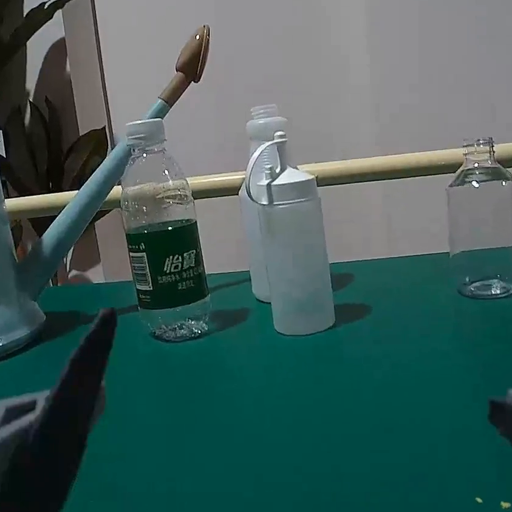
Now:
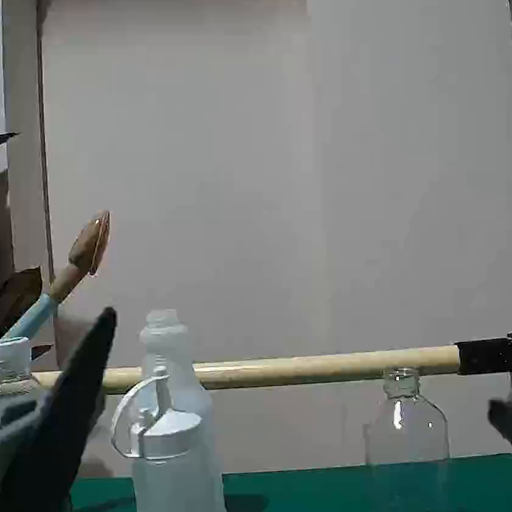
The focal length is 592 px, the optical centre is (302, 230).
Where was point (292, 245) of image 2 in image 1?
[341, 101]
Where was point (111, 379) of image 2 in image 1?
[209, 186]
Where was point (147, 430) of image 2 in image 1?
[273, 181]
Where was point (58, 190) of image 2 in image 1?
[112, 57]
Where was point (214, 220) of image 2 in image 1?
[264, 80]
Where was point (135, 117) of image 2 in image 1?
out of view
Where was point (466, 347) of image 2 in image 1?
out of view
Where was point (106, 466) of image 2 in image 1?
hidden
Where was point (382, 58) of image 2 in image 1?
out of view
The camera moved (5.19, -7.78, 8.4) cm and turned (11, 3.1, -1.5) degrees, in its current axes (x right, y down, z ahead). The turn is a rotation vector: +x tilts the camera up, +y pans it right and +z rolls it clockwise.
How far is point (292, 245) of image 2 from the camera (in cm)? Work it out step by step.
Match in image 1: (341, 101)
Lens distortion: small
With the camera's turn undone = (341, 101) rotated by (-11, -3.1, 1.5) degrees = (310, 217)
Parallax in y = 217 − 245 = -28 px
Pixels from centre = 217 − 230 = -13 px
Depth = (focal length × move down − pixels from centre × move ahead) ÷ parallax = (592 × (-7.78) − (-13) × 8.4) ÷ (-28) = (-4605.76 − (-109.2)) ÷ (-28) = -4496.56 ÷ (-28) = 160.6 cm
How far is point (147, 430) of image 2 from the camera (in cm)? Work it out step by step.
Match in image 1: (273, 181)
Lens distortion: small
With the camera's turn undone = (273, 181) rotated by (-11, -3.1, 1.5) degrees = (240, 294)
Parallax in y = 294 − 430 = -136 px
Pixels from centre = 294 − 230 = 64 px
Depth = (focal length × move down − pixels from centre × move ahead) ÷ parallax = (592 × (-7.78) − 64 × 8.4) ÷ (-136) = (-4605.76 − 537.6) ÷ (-136) = -5143.36 ÷ (-136) = 37.8 cm
